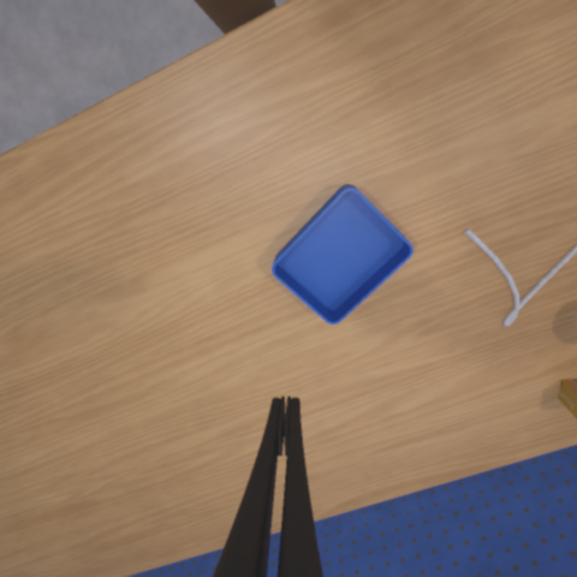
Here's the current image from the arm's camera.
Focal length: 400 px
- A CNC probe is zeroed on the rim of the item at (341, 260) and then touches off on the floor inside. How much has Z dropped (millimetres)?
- roughly 28 mm
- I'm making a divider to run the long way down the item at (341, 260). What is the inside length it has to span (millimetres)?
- roughly 101 mm
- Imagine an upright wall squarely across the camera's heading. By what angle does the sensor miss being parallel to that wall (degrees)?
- roughly 69 degrees
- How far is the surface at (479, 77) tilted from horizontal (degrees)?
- roughly 0 degrees
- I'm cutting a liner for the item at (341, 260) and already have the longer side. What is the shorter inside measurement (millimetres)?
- roughly 80 mm
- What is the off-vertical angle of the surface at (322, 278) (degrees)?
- roughly 90 degrees
